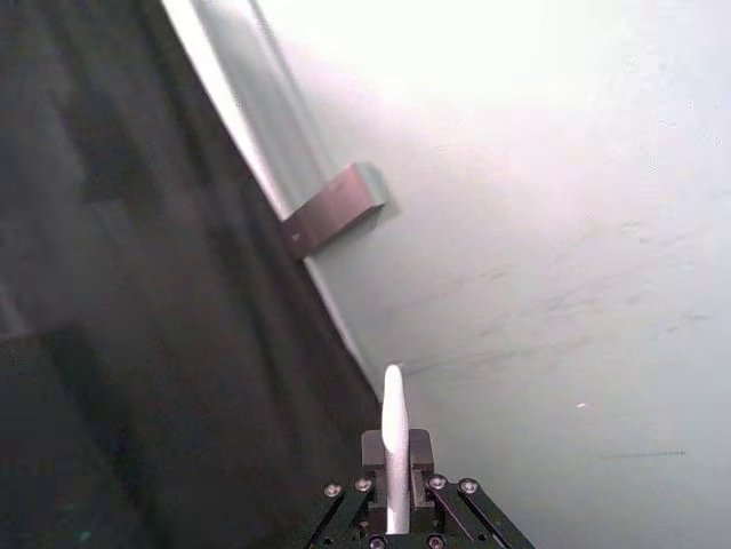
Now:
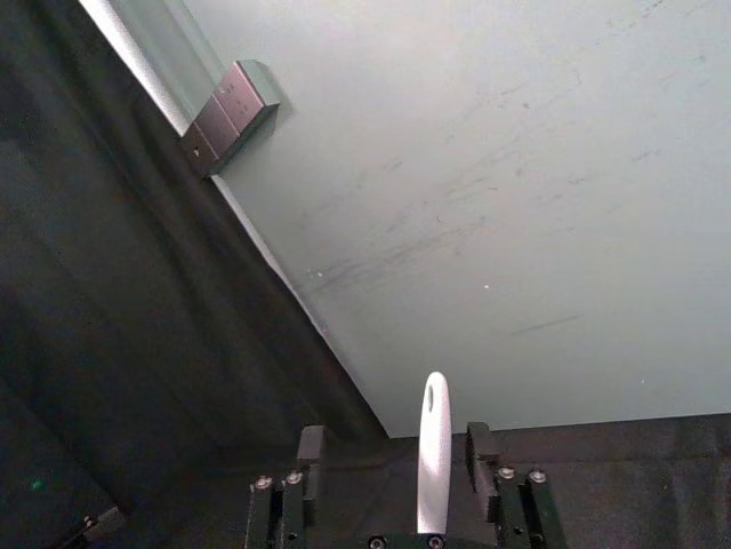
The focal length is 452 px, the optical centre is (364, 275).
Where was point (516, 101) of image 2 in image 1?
[635, 234]
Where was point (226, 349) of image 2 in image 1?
[298, 429]
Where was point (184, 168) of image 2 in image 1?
[281, 249]
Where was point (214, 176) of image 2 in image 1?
[306, 259]
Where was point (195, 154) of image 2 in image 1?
[293, 239]
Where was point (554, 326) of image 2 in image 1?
[655, 458]
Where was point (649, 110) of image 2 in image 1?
out of view
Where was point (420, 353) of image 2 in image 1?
[498, 461]
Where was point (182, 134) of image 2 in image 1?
[283, 219]
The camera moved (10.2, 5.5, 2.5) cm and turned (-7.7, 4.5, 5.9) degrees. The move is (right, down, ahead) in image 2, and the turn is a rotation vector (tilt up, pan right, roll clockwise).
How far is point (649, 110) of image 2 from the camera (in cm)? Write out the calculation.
Same point in image 1: out of view, so can't triangulate
Depth by eye: about 49.5 cm
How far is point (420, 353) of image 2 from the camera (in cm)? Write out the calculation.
Same point in image 1: (498, 461)
Lens distortion: small
Corrected for the turn = (498, 461) rotated by (7.7, -4.5, -5.9) degrees = (470, 379)
Parallax in x = 470 - 420 = 50 px
Pixels from centre = 470 - 364 = 106 px
Depth = (focal length * move right - pixels from centre * move ahead) / parallax = (452 * 10.2 - 106 * 2.5) / 50 = (4610.4 - 265) / 50 = 4345.4 / 50 = 86.9 cm
